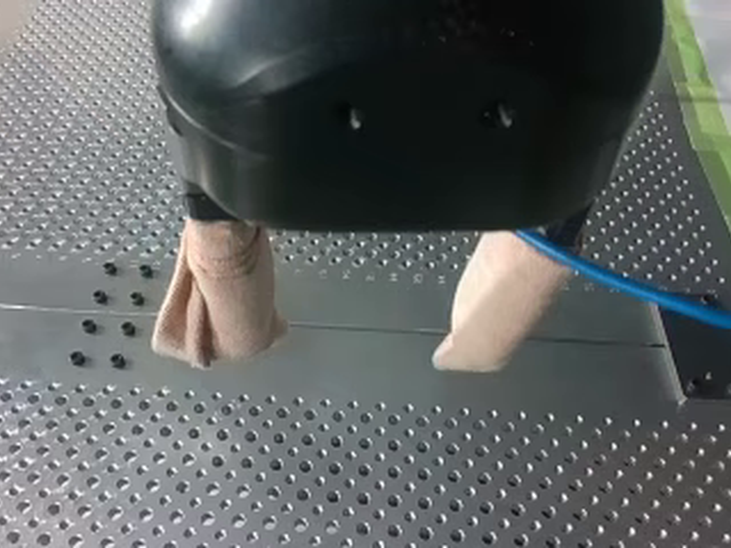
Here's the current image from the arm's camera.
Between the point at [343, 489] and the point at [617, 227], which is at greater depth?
point at [617, 227]
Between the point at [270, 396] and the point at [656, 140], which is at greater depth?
point at [656, 140]
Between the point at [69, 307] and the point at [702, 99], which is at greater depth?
point at [702, 99]
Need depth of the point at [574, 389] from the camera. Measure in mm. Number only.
516
